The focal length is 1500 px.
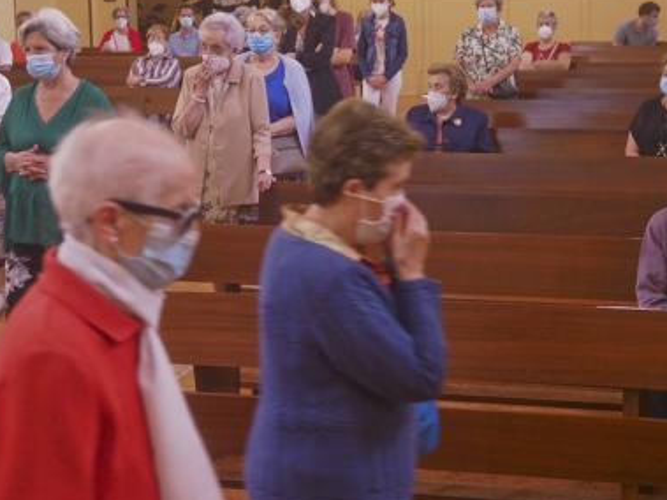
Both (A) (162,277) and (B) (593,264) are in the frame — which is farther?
(B) (593,264)

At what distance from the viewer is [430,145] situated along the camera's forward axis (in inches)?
292

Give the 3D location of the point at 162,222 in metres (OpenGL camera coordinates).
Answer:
(-0.23, 0.04, -1.99)

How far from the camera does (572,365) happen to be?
13.6ft

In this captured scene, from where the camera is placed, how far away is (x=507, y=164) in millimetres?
6748

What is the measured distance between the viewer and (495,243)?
16.8 feet

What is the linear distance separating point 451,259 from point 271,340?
8.67 ft

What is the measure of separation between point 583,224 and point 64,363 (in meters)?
4.37

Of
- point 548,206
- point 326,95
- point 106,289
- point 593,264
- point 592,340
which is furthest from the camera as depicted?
point 326,95

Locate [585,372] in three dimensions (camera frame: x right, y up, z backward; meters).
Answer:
(0.69, -0.34, -4.13)

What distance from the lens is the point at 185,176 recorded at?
2.02 meters

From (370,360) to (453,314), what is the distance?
178cm

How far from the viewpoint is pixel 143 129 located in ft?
6.58

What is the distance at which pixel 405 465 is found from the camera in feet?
8.71

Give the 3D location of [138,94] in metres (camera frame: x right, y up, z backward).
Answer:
(-1.28, 1.02, -9.80)

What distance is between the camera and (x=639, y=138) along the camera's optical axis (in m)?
7.08

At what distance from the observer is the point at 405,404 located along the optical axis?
261 cm

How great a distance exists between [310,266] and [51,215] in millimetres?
2627

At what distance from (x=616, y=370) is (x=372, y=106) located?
1664 mm

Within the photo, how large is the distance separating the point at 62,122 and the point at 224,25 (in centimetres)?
120

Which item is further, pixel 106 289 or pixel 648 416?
pixel 648 416

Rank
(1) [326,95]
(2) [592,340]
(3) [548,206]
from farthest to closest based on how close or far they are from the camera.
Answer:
1. (1) [326,95]
2. (3) [548,206]
3. (2) [592,340]

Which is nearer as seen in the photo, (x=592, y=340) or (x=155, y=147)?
(x=155, y=147)
